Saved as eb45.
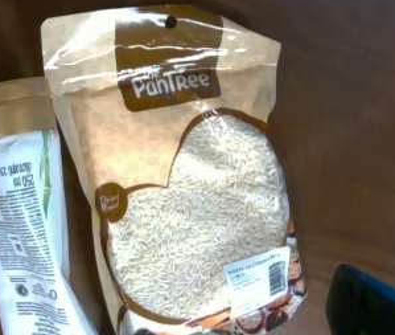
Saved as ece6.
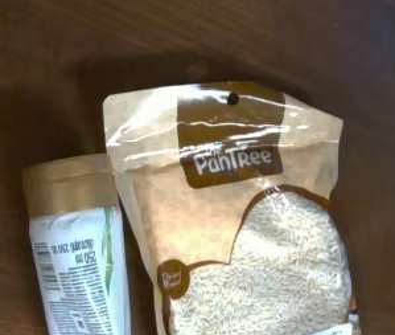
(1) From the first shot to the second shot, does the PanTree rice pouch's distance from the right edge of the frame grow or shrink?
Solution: shrink
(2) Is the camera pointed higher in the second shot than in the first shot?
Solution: yes
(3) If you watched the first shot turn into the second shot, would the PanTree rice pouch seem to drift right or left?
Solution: right
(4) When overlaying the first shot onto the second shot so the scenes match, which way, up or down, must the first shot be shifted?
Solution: down
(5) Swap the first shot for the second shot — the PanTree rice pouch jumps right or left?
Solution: right
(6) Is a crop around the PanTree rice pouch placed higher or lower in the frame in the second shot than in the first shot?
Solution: lower
